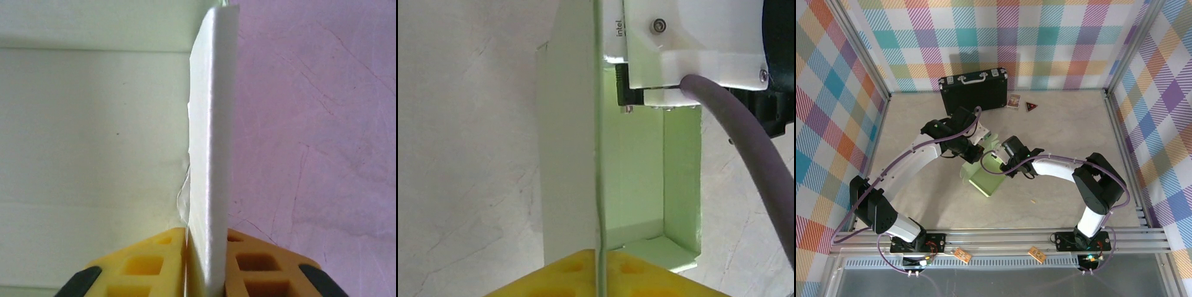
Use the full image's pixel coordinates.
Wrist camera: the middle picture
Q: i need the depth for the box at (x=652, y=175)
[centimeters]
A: 23.9 cm.
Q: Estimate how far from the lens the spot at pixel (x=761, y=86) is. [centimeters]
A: 14.3 cm.
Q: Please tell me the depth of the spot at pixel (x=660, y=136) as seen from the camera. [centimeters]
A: 23.7 cm.
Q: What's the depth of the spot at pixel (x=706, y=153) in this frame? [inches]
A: 11.2 in.
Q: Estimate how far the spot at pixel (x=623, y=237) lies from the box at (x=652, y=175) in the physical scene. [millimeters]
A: 48 mm.
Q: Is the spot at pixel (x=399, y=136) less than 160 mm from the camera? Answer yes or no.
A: No.
